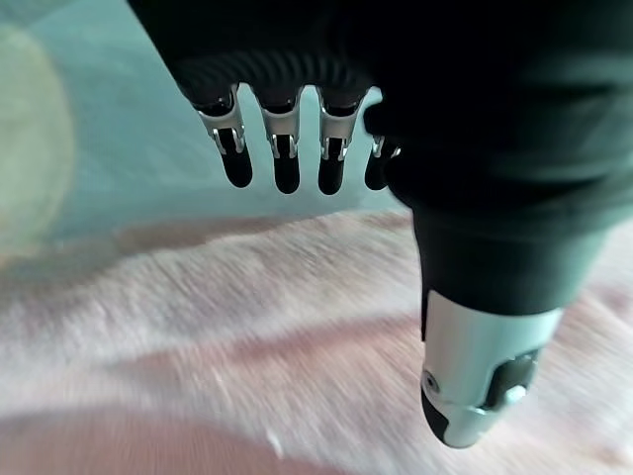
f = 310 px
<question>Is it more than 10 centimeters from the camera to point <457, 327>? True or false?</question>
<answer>false</answer>
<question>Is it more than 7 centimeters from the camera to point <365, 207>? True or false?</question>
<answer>true</answer>
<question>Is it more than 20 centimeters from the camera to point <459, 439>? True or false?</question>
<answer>false</answer>
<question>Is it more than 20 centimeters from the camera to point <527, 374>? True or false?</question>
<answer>false</answer>
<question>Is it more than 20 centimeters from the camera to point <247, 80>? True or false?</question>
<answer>false</answer>
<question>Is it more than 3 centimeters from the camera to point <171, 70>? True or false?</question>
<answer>true</answer>
